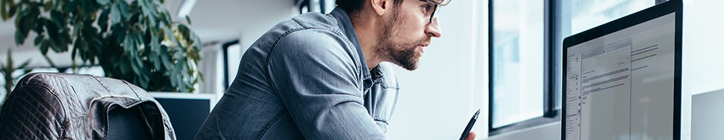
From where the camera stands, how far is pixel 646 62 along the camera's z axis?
4.27 feet

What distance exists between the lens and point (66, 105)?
137cm

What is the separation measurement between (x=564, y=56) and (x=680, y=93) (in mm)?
394

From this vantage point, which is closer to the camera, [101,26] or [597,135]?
[597,135]

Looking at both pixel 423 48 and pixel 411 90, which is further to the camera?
pixel 411 90

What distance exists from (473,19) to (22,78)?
2741 millimetres

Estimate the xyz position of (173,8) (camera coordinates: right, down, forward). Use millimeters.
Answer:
(-1716, -564, 7974)

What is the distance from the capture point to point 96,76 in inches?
62.1

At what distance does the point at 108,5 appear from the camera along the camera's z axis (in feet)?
12.3

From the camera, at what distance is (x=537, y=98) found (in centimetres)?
362

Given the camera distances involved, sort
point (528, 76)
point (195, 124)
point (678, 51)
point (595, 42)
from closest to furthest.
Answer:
point (678, 51) → point (595, 42) → point (195, 124) → point (528, 76)

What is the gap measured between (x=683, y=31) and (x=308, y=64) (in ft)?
1.80

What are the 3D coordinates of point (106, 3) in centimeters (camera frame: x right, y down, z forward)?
(-108, -28, 372)

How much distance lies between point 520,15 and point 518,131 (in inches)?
25.0

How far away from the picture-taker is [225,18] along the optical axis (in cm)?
811

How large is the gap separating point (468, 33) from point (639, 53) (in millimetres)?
2618

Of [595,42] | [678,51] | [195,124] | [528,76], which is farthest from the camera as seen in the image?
[528,76]

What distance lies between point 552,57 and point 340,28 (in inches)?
78.4

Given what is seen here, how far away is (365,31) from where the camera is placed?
153 centimetres

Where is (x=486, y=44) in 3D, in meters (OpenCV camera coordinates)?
(0.57, -0.12, 3.94)

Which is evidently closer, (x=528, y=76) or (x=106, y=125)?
(x=106, y=125)

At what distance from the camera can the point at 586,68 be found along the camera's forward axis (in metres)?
1.48

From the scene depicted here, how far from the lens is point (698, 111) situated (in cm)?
191
